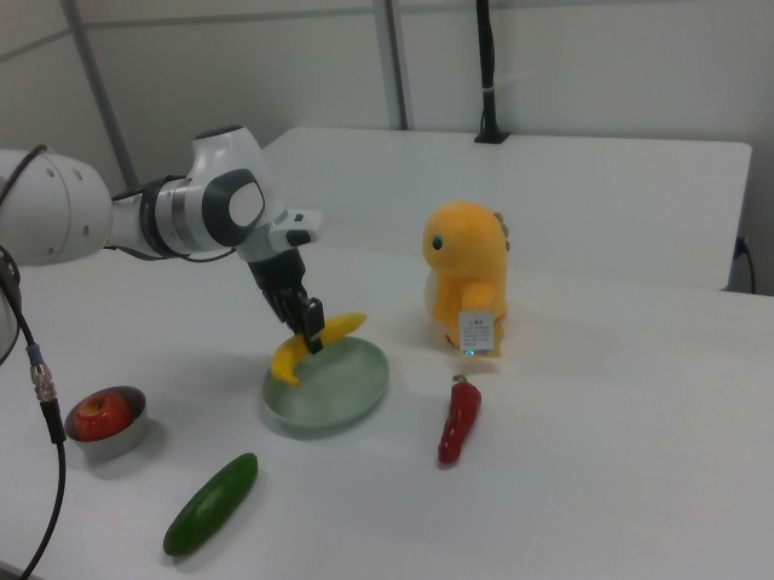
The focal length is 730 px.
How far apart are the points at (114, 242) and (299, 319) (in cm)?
29.3
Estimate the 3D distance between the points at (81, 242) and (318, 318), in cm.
41.8
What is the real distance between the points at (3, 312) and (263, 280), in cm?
49.0
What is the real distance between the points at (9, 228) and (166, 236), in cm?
29.0
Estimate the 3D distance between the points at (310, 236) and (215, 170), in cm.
15.8
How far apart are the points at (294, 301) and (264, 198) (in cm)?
15.9
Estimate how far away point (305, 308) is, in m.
1.034
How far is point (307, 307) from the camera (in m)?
1.035
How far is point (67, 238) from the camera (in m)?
0.682
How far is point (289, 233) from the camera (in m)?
0.996
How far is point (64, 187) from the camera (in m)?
0.673
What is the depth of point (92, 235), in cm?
70.6
